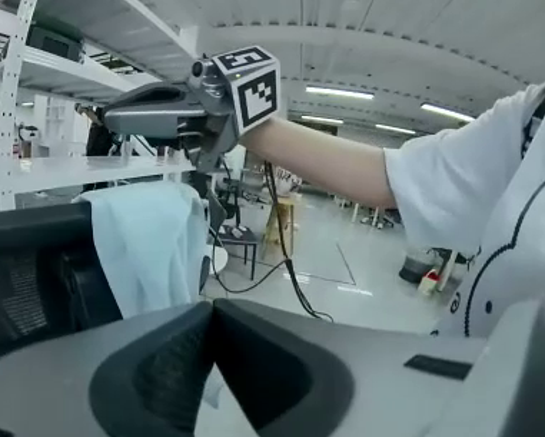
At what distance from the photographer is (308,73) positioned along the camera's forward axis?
12.726 ft

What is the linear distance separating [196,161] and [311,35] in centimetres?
307.1

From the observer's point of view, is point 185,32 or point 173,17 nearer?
point 173,17

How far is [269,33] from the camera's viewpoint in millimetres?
2283

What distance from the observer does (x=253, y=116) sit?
22.8cm

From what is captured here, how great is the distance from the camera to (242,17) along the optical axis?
6.804 feet

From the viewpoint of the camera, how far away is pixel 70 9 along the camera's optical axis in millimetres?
441

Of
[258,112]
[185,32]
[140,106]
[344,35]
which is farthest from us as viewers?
[344,35]

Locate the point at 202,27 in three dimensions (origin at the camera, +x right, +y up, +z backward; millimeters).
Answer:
(-741, 2402, -2002)

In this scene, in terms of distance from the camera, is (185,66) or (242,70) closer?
(242,70)

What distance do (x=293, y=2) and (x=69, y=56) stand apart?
2.409m

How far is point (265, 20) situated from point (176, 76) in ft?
5.058

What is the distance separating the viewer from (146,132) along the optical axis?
19.4 cm

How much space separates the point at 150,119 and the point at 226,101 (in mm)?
85

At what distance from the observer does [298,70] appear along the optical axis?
3.799 m

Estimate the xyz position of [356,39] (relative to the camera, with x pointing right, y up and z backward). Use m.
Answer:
(1.245, 2.222, -2.290)

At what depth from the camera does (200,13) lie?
1.856 m

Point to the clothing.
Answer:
(149, 239)
